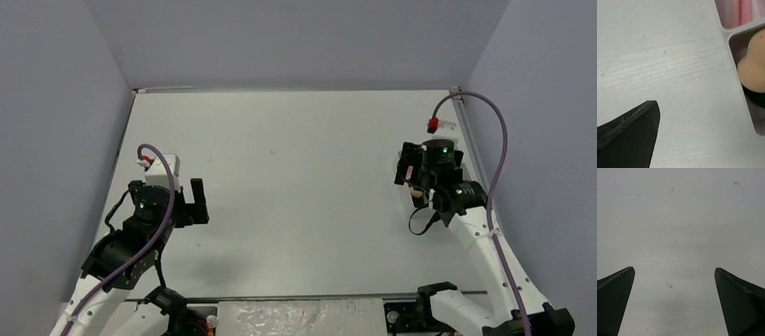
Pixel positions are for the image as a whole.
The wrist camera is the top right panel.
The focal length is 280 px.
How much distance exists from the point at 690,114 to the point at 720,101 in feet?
0.120

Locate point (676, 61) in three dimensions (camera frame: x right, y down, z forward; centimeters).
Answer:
(-0.4, -2.5, 31.6)

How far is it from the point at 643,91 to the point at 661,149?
6.7 centimetres

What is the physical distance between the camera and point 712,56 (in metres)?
0.308

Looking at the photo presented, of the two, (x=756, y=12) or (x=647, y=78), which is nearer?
(x=756, y=12)

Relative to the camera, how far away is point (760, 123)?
27.1 cm

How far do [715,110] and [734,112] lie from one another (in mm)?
21

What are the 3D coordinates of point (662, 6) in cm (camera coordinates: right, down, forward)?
(-2.0, -8.7, 31.7)

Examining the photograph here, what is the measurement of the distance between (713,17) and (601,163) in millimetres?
241

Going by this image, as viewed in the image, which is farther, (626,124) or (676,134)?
(676,134)

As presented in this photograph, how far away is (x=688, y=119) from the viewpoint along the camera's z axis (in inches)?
12.40

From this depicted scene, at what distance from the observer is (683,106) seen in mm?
315

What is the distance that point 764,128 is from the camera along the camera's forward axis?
0.252 metres

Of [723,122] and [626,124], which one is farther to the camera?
[723,122]

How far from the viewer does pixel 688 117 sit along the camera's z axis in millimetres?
315

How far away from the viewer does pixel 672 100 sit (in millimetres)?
318

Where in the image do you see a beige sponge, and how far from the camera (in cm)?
[761, 58], 22.0 cm

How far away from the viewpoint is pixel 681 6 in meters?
0.313
